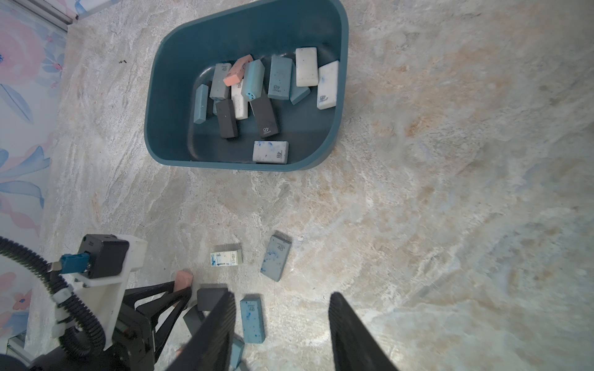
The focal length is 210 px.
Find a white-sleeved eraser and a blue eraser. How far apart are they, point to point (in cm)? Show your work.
White-sleeved eraser: at (306, 54), depth ≈ 24.1 cm
Blue eraser: at (252, 320), depth ≈ 24.7 cm
Gap in the image plane ≈ 29.6 cm
Depth gap = 24.7 − 24.1 = 0.6 cm
Distance = √(gap in the image plane² + depth gap²) = √(29.6² + 0.6²) = 29.6 cm
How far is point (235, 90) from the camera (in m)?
0.271
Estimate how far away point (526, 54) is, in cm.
18.4
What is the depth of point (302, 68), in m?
0.238
